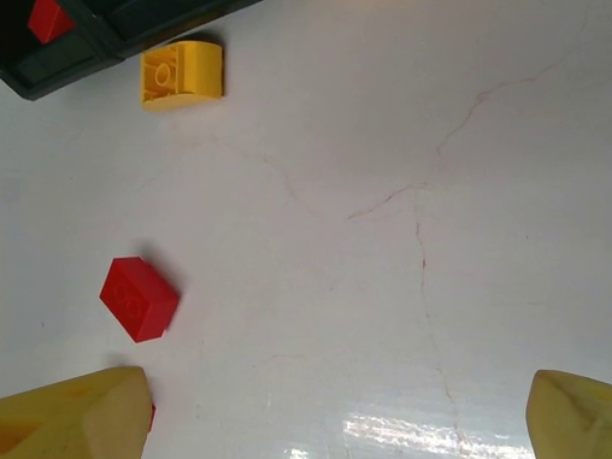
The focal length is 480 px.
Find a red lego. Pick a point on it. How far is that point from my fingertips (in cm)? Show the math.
Where the fingertips would meet: pixel (339, 392), depth ~ 9.4 cm
Red lego: pixel (137, 295), depth ~ 29.3 cm
Forward = object depth - fingertip depth = 29.3 - 9.4 = 19.9 cm
Right of the fingertips ~ -12.2 cm
Down from the fingertips ~ 1.2 cm
Straight-line distance = sqrt(forward**2 + right**2 + down**2) = sqrt(19.9**2 + (-12.2)**2 + 1.2**2) = 23.4 cm
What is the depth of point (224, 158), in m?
0.281
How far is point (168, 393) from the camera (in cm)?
30.9
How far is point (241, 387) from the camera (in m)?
0.273
